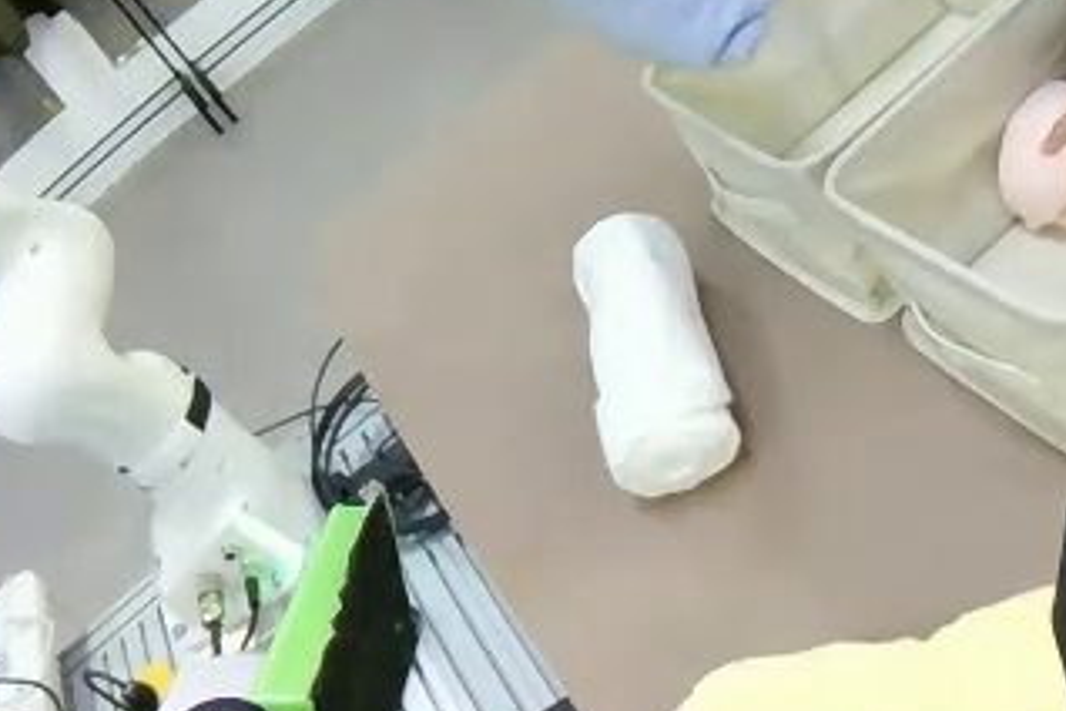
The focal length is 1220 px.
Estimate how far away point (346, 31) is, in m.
4.124
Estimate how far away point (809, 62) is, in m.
0.940
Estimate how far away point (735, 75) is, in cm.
91.1
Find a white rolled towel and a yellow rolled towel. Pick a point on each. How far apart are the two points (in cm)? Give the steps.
White rolled towel: pixel (652, 350), depth ≈ 76.3 cm
Yellow rolled towel: pixel (890, 705), depth ≈ 50.9 cm
Difference across the image ≈ 17.5 cm
Depth difference = 76.3 - 50.9 = 25.4 cm
Distance = √(difference across the image² + depth difference²) = √(17.5² + 25.4²) = 30.8 cm
